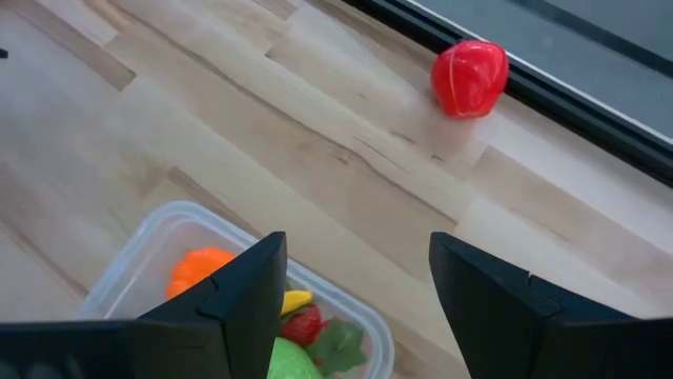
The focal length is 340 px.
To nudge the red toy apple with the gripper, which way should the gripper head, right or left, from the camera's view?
right
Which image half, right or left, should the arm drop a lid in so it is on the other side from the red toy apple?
left
